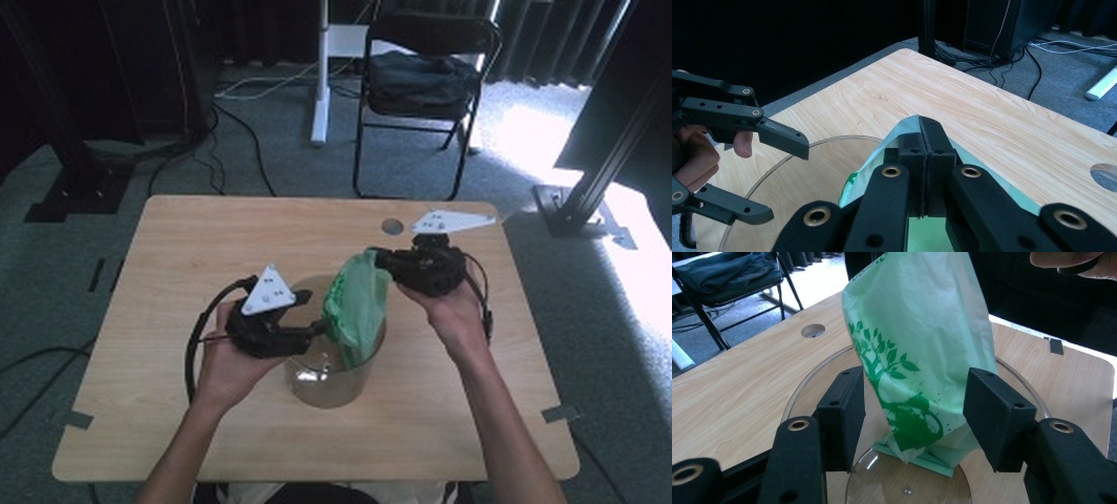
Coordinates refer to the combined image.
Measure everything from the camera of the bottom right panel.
I'm wondering how far the bag at pixel 919,357 is from pixel 912,479. Answer: 7.1 in
Which of the bag at pixel 919,357 and pixel 1100,332 is at the greater distance from the camera? Answer: pixel 1100,332
Is pixel 912,479 nearer to the point the photo was taken from than pixel 1100,392? True or false? Answer: true
